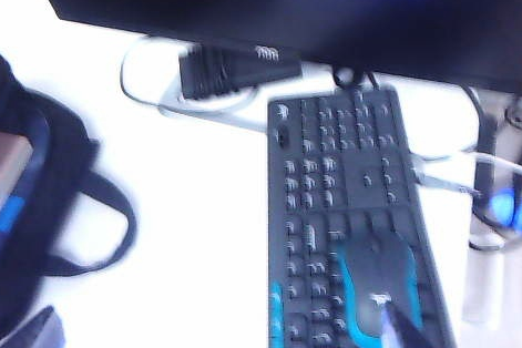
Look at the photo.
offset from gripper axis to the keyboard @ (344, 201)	70 mm right, then 236 mm down
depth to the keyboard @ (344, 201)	477 mm
